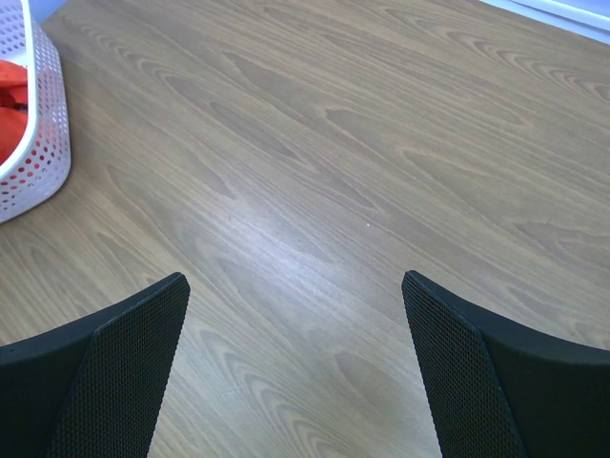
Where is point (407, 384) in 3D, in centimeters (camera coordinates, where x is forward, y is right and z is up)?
(32.5, 8.7, -13.2)

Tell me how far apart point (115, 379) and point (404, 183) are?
0.346 m

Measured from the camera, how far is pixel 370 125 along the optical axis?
42.9 cm

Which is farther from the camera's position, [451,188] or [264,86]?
[264,86]

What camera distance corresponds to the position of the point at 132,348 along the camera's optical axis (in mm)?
104

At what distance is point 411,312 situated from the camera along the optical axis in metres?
0.141

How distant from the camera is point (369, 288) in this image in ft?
1.184

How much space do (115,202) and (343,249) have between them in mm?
287

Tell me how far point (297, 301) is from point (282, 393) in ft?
0.280

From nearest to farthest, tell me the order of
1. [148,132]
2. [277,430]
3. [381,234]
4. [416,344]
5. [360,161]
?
1. [416,344]
2. [277,430]
3. [381,234]
4. [360,161]
5. [148,132]

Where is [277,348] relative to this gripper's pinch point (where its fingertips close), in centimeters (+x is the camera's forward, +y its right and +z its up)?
(20.8, -2.2, -9.2)

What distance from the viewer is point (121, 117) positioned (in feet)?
1.677

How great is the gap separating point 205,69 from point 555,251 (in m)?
0.471

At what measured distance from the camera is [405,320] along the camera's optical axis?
13.55 inches

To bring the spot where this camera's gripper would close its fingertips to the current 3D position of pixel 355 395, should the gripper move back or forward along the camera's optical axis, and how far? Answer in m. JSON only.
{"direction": "forward", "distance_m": 0.180}

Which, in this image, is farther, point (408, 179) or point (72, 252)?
point (72, 252)

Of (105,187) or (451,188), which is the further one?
(105,187)

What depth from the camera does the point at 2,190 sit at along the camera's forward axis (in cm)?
41.5

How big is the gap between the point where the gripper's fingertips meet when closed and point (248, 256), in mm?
255

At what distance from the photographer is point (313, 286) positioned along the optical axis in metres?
0.372

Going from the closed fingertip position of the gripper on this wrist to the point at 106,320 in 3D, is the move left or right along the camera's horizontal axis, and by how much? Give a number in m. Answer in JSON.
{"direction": "left", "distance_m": 0.047}

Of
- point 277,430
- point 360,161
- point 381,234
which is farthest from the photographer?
point 360,161

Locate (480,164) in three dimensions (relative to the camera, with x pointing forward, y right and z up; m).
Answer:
(0.386, 0.179, 0.069)

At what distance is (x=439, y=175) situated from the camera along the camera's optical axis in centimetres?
39.0

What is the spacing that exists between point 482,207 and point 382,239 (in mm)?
103

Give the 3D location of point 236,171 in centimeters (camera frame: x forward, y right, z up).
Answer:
(44.1, -8.2, 7.1)

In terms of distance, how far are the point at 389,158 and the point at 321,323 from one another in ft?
0.621
